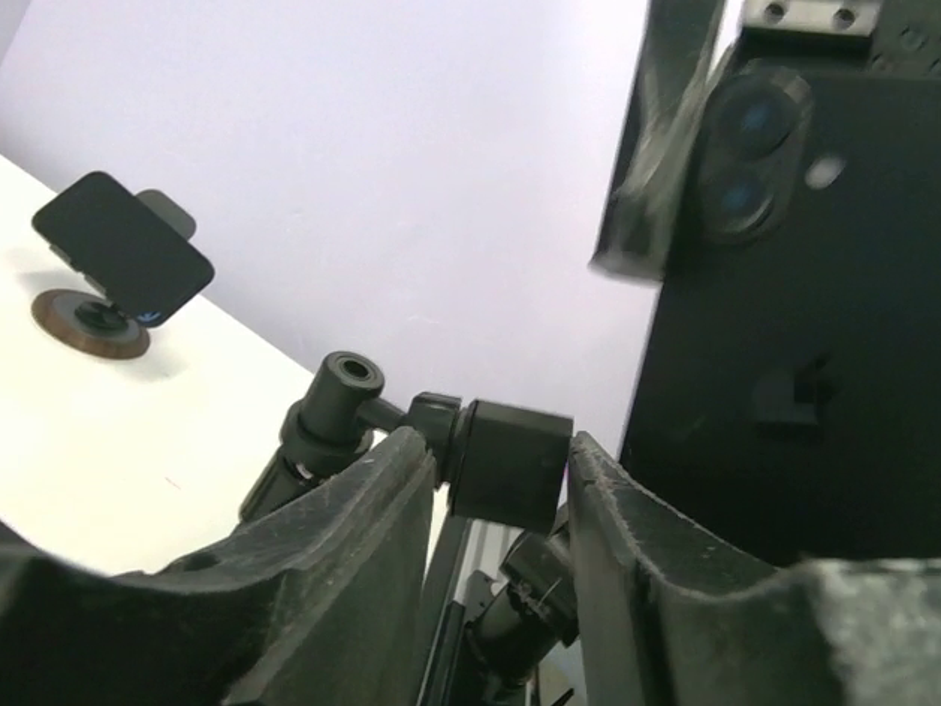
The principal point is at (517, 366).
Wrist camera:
Relative to the camera, where is the dark phone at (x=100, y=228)? Axes are x right, y down, z forward; units are mm.
Answer:
(-345, -114, 532)
